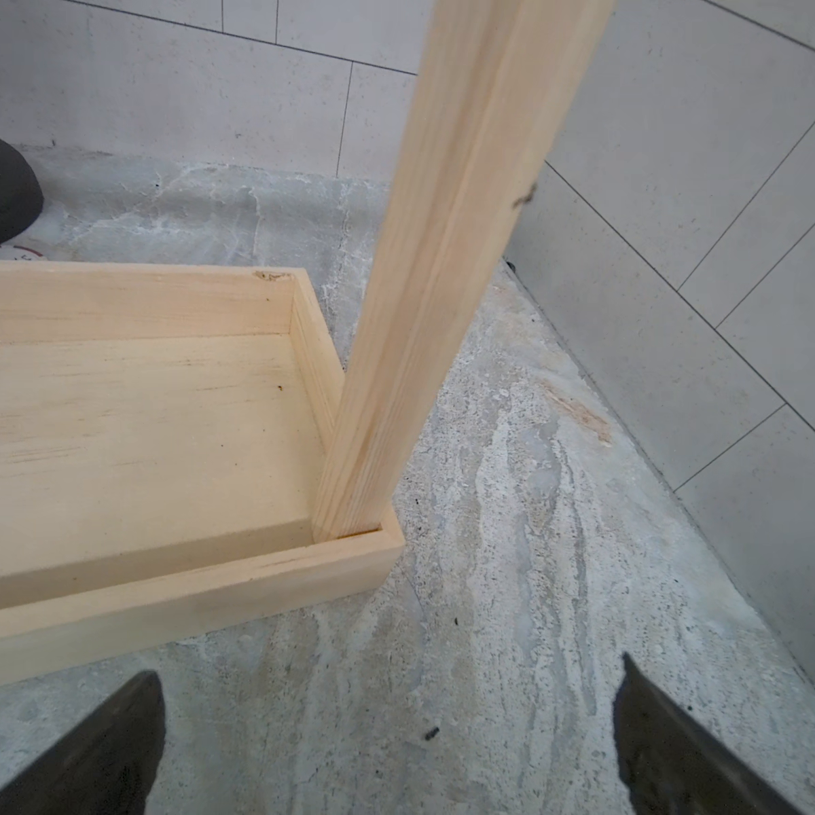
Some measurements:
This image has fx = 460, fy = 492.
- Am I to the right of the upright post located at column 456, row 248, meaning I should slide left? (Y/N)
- N
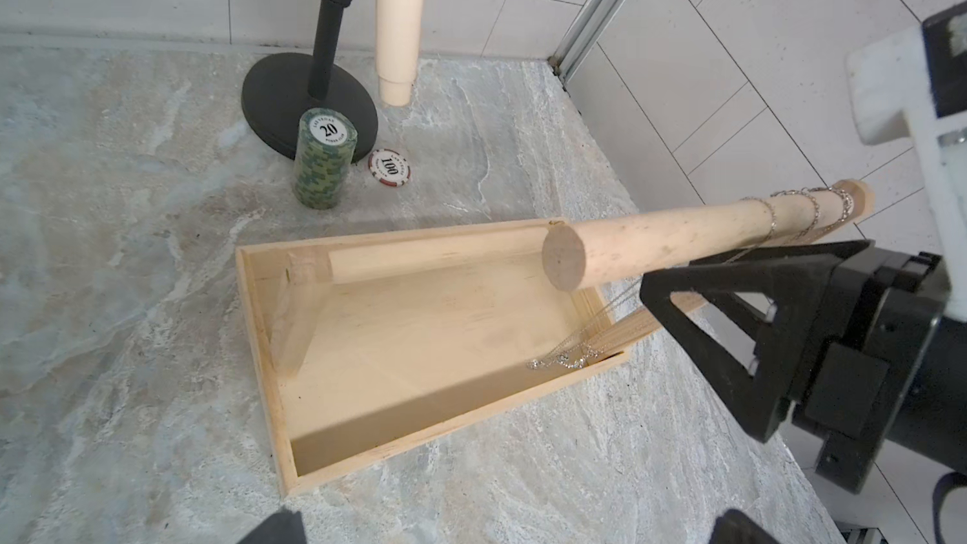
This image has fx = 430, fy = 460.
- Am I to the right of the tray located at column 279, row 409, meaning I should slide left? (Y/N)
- Y
